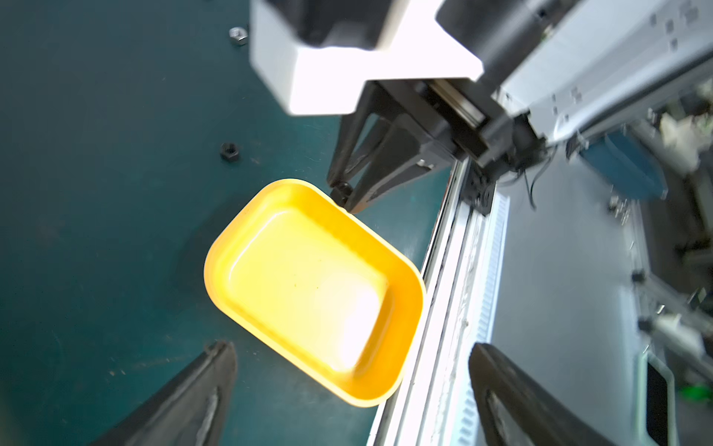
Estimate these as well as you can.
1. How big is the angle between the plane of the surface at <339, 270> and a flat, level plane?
1 deg
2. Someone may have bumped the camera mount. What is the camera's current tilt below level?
62 deg
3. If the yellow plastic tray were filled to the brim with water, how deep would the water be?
6 centimeters
